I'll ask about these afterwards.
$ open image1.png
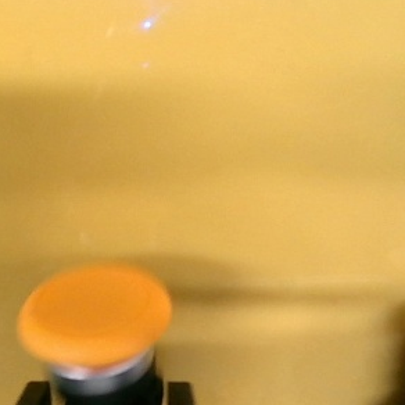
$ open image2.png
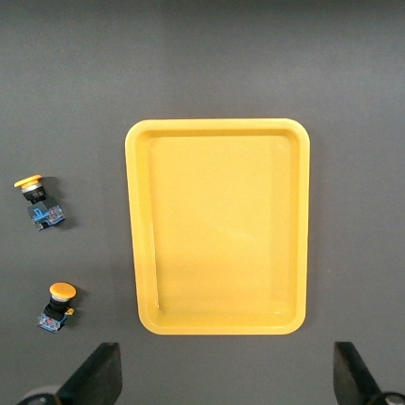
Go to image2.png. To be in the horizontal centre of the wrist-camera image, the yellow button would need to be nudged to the right.
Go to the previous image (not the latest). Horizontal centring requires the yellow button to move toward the right.
